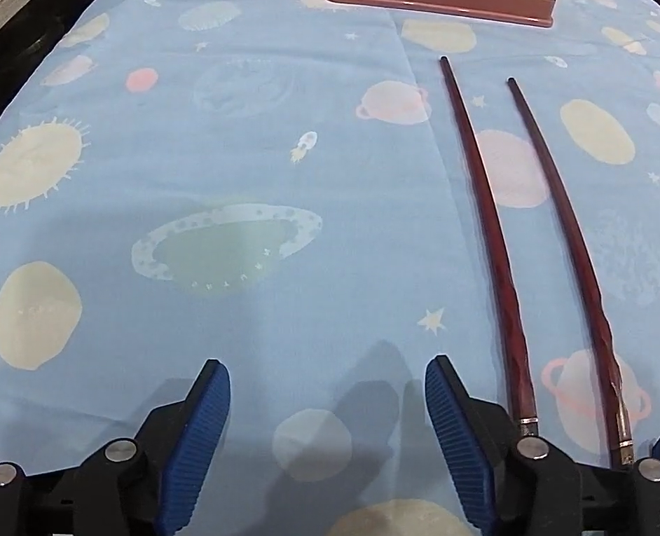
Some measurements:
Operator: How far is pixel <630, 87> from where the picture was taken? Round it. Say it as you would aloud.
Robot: Twenty-four centimetres.
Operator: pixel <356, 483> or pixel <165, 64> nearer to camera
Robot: Pixel <356, 483>.
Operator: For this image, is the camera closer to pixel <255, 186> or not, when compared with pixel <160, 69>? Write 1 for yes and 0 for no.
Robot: 1
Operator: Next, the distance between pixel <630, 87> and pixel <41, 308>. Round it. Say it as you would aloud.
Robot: Thirty-eight centimetres.
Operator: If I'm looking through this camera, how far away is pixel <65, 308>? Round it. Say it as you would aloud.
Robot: Fourteen centimetres.
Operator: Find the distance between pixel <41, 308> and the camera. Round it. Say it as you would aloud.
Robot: Fourteen centimetres.
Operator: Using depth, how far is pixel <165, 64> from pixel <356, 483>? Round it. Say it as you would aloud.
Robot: Twenty-four centimetres.
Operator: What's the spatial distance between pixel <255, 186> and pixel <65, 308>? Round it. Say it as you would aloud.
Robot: Nine centimetres.
